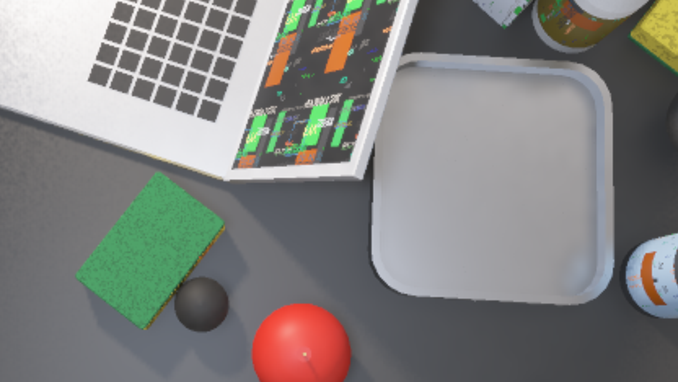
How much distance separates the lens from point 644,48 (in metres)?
0.881

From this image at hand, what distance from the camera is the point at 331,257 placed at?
0.835m

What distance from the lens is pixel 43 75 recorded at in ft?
2.694

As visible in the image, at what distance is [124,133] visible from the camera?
821mm

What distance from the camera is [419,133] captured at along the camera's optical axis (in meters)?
0.854

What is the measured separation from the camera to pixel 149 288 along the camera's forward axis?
78.2cm

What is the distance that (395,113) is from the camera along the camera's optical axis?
0.854 metres

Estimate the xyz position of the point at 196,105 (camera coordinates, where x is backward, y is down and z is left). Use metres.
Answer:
(-0.829, -0.070, 0.117)

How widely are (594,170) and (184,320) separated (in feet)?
1.172

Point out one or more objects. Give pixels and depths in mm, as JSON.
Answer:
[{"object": "sponge", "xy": [150, 250], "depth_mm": 786}]

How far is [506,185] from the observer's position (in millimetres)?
855

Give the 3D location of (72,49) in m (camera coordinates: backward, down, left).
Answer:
(-0.826, -0.116, 0.220)
